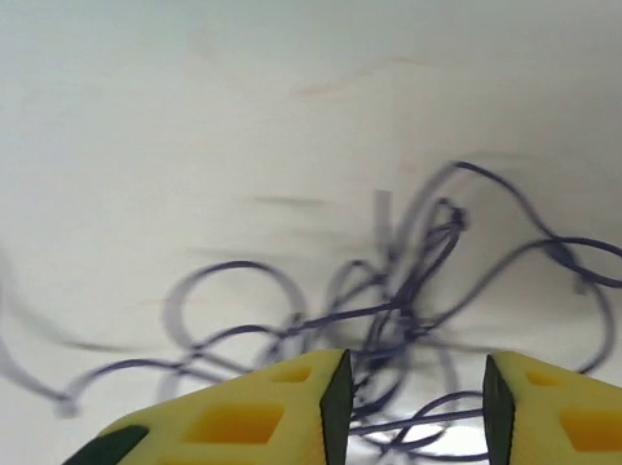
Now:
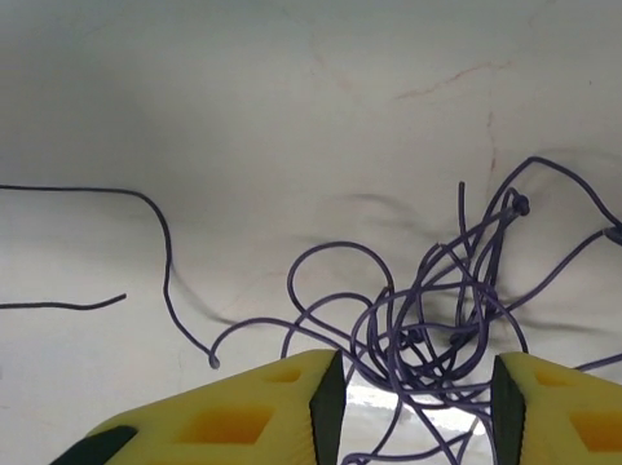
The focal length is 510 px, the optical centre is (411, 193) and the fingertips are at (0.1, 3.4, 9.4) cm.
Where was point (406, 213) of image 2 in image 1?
[312, 226]
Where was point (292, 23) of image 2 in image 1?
[173, 11]
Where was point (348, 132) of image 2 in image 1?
[240, 134]
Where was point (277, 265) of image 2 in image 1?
[156, 292]
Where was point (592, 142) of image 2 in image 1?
[513, 145]
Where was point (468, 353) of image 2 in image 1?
[388, 380]
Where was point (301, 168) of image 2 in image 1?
[184, 176]
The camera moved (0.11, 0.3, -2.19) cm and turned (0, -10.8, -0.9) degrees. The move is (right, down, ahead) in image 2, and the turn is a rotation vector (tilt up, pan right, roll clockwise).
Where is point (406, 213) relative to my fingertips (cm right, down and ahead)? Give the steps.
Match in image 1: (312, 226)
Lens distortion: small
Corrected for the turn = (312, 226) rotated by (0, 10.8, 0.9) degrees = (409, 225)
Shift in y = 225 - 213 = 12 px
Pixels from centre = 225 - 193 = 32 px
Depth = (focal length · move down - pixels from centre · move ahead) / shift = (510 · 0.3 - 32 · (-2.19)) / 12 = (153 - (-70.08)) / 12 = 223.08 / 12 = 18.6 cm
Right of the camera = (x - centre x) · depth / focal length = (406 - 411) · 18.6 / 510 = -0.2 cm
Down from the camera = (y - centre y) · depth / focal length = (213 - 193) · 18.6 / 510 = 0.7 cm
From the fingertips = (right, down, depth) - fingertips = (-0.2, 0.7, 18.6) - (0.1, 3.4, 9.4) = (-0.3, -2.7, 9.2) cm
Is that point where the fingertips would close? no
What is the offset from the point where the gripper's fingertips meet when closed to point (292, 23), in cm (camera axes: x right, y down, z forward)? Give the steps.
Match in image 1: (173, 11)
Lens distortion: small
Corrected for the turn = (173, 11) rotated by (0, 10.8, 0.9) degrees = (284, 20)
Shift in x = 284 - 292 = -8 px, too small to triangulate
Estimated depth ≈ 20.6 cm
Right of the camera = (x - centre x) · depth / focal length = (292 - 411) · 20.6 / 510 = -4.8 cm
Down from the camera = (y - centre y) · depth / focal length = (23 - 193) · 20.6 / 510 = -6.9 cm
From the fingertips = (right, down, depth) - fingertips = (-4.8, -6.9, 20.6) - (0.1, 3.4, 9.4) = (-4.9, -10.3, 11.2) cm
Is that point where the fingertips would close? no
